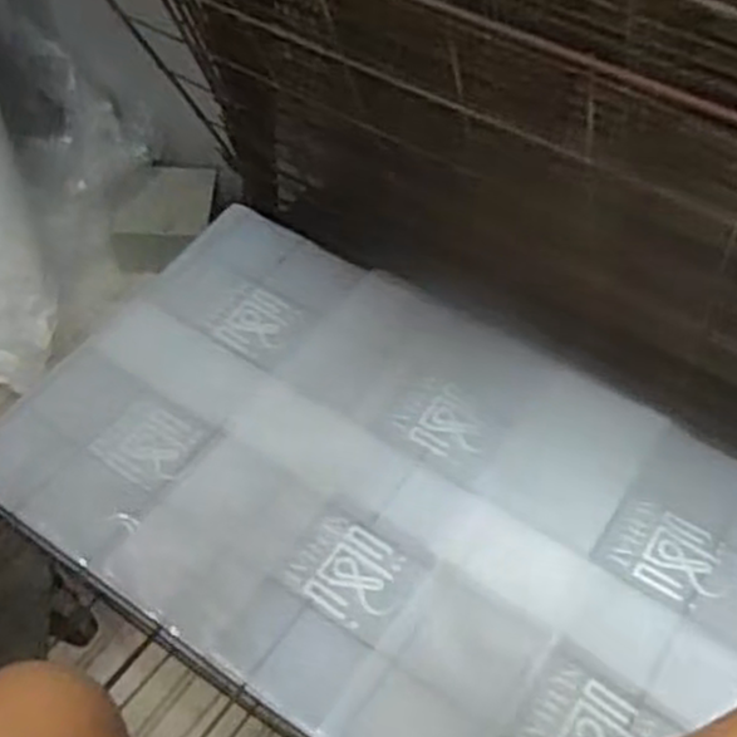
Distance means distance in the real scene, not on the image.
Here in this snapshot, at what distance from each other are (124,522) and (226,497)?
107 millimetres

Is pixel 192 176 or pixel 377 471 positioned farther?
pixel 192 176

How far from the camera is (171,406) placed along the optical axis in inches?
41.87

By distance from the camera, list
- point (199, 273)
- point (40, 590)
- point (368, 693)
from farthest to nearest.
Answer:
point (199, 273), point (40, 590), point (368, 693)

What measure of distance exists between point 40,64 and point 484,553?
99.8 centimetres

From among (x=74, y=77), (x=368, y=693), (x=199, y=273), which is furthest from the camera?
(x=74, y=77)

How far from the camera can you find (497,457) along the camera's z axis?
42.24 inches

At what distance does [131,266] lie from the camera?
56.90 inches

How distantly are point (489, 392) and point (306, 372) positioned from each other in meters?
0.210

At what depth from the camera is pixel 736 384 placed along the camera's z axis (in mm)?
962

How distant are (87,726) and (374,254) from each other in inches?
30.65

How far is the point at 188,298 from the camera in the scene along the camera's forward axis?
1.162m

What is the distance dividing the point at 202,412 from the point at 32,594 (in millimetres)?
255

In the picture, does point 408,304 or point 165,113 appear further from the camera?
point 165,113

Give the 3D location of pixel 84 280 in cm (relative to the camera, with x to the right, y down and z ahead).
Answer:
(-40.9, -12.7, 137.2)

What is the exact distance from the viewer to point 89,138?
138.5cm

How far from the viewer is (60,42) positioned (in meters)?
1.431

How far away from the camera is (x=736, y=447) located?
1.065m

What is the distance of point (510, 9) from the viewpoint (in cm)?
67.2

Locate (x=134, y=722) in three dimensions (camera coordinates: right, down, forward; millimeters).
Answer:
(-251, 377, 1053)

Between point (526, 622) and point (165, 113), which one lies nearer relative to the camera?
point (526, 622)

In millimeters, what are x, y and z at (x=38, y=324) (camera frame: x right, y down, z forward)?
(-448, -60, 1291)

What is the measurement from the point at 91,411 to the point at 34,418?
0.062 metres
